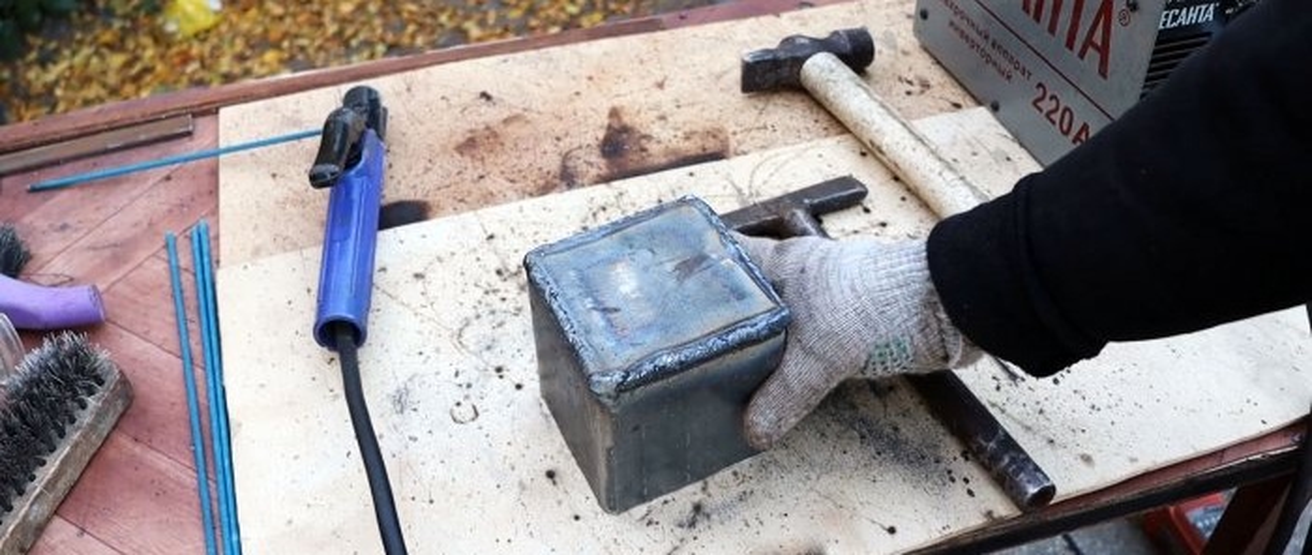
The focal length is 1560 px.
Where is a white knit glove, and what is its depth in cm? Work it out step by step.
Position in the image: (848, 323)
Edge pixels: (748, 405), (928, 274)
Span in pixels = √((928 − 748)² + (405 − 274)²) = 223 px
Real span ≈ 13.2 cm
Distance = focal length × real span / span in pixels = 1560 × 13.2 / 223 = 92.3 cm
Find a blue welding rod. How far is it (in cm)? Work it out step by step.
Position in the image: (164, 160)
Edge pixels: (29, 190), (317, 130)
Span in pixels = √((317 − 29)² + (190 − 130)²) = 294 px
Real span ≈ 21.6 cm
Distance = focal length × real span / span in pixels = 1560 × 21.6 / 294 = 114.6 cm
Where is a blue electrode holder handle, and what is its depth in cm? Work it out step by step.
Position in the image: (349, 212)
Edge pixels: (334, 349), (358, 87)
Span in pixels = √((358 − 334)² + (349 − 87)²) = 263 px
Real span ≈ 17.9 cm
Distance = focal length × real span / span in pixels = 1560 × 17.9 / 263 = 106.2 cm
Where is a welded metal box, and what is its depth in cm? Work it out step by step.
Position in the image: (653, 347)
Edge pixels: (645, 501), (656, 209)
Span in pixels = √((656 − 645)² + (501 − 209)²) = 292 px
Real span ≈ 16.9 cm
Distance = focal length × real span / span in pixels = 1560 × 16.9 / 292 = 90.3 cm
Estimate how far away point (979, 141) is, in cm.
118.6
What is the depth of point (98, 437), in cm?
96.0
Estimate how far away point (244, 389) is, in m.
0.991
